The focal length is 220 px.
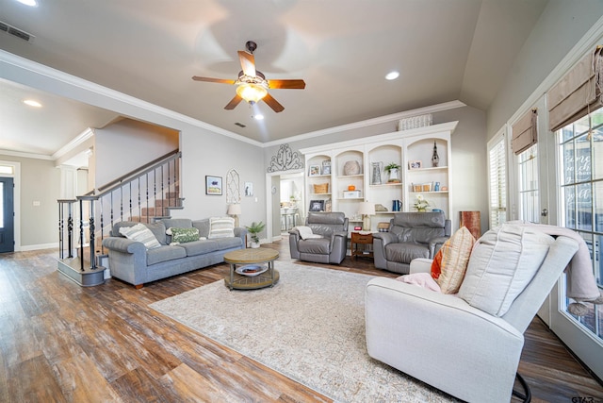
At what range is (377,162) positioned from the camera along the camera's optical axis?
15.7 ft

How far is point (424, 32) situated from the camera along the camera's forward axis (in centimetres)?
231

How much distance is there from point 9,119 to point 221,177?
384cm

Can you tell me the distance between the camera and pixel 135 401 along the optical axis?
1231 millimetres

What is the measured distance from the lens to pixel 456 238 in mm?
1473

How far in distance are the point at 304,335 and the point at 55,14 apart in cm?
375

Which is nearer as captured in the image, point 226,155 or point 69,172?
point 226,155

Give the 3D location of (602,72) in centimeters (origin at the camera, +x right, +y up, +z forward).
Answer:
(165, 71, 119)

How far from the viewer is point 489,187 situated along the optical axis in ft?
12.0

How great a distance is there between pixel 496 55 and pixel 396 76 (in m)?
1.10

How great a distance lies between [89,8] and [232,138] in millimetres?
3613

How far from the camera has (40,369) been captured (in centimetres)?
149

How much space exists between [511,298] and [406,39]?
2647mm

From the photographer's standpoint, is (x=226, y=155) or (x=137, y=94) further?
(x=226, y=155)

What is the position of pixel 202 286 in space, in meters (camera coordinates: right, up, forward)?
(-1.37, -1.17, 2.98)

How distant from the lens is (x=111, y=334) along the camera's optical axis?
1.88m

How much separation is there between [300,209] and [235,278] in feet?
21.3

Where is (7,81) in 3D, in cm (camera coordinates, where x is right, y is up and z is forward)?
(-358, 146, 263)

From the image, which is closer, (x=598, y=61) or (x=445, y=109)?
(x=598, y=61)

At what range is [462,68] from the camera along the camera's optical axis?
2.95 metres

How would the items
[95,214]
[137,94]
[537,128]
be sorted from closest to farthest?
[537,128], [137,94], [95,214]

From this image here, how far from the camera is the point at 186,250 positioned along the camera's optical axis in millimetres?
3477

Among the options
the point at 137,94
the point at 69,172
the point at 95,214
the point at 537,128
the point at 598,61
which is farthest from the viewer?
the point at 69,172
